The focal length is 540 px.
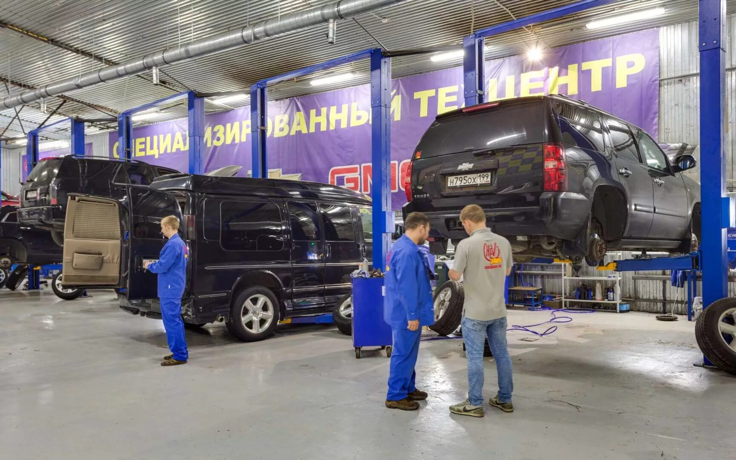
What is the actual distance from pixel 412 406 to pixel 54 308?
9.01 meters

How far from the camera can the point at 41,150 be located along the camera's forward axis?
876 inches

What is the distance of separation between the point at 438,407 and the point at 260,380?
1685 mm

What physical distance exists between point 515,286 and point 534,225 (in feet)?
22.9

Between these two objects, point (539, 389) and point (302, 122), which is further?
point (302, 122)

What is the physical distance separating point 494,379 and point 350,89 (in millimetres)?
9432

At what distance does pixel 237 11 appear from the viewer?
9680 mm

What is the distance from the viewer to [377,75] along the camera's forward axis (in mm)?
6859

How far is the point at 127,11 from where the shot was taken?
9.89m

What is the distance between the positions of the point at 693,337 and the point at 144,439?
665 centimetres

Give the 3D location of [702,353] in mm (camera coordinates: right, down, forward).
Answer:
(3335, 1229, 5355)

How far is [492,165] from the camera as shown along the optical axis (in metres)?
4.67

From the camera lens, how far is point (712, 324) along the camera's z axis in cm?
473

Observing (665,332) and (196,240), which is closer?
(196,240)

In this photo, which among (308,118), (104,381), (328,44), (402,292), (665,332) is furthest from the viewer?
(308,118)

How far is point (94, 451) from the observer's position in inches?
122

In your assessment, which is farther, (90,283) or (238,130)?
(238,130)

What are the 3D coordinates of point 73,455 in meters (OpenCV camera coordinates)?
(-1.67, 1.28, 3.04)

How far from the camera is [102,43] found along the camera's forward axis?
11.4 meters

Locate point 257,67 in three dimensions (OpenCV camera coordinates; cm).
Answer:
(-255, -373, 1234)

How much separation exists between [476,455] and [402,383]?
0.98 metres

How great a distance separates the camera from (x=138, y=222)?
6.49 metres

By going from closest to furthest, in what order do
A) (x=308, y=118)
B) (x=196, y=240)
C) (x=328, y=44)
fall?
1. (x=196, y=240)
2. (x=328, y=44)
3. (x=308, y=118)
